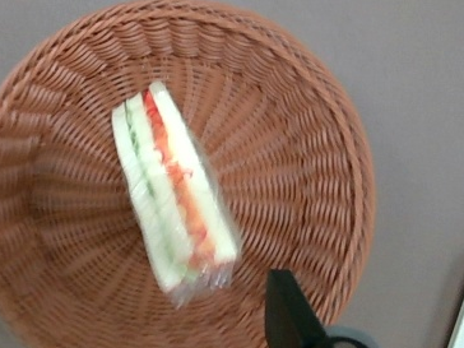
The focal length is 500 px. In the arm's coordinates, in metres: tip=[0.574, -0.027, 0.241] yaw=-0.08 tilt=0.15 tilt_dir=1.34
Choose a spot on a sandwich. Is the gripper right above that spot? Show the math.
Sandwich: at (167, 188)
Where the gripper would land: (136, 196)
Offset right in the picture ≈ 0.020 m
Offset up in the picture ≈ 0.007 m
Picture right, in the arm's axes = (cos(yaw), sin(yaw)) = (cos(-0.08), sin(-0.08)) = (0.997, -0.080)
Picture up, in the arm's axes = (-sin(yaw), cos(yaw)) = (0.080, 0.997)
Move = offset right × picture right + offset up × picture up = 0.020 × (0.997, -0.080) + 0.007 × (0.080, 0.997) = (0.021, 0.005) m
Target = tip + move = (0.574, -0.027) + (0.021, 0.005) = (0.595, -0.022) m
Length of the move = √(0.021² + 0.005²) = 0.022 m
Lined up (within 0.02 m)? 0.022 ≥ 0.02, so no
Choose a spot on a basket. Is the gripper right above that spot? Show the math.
Basket: at (37, 227)
Where the gripper would land: (136, 196)
Offset right in the picture ≈ -0.081 m
Offset up in the picture ≈ -0.037 m
Picture right, in the arm's axes = (cos(yaw), sin(yaw)) = (cos(-0.08), sin(-0.08)) = (0.997, -0.080)
Picture up, in the arm's axes = (-sin(yaw), cos(yaw)) = (0.080, 0.997)
Move = offset right × picture right + offset up × picture up = -0.081 × (0.997, -0.080) + (-0.037) × (0.080, 0.997) = (-0.084, -0.030) m
Target = tip + move = (0.574, -0.027) + (-0.084, -0.030) = (0.490, -0.057) m
Length of the move = √((-0.084)² + (-0.030)²) = 0.089 m
Lined up (within 0.02 m)? 0.089 ≥ 0.02, so no
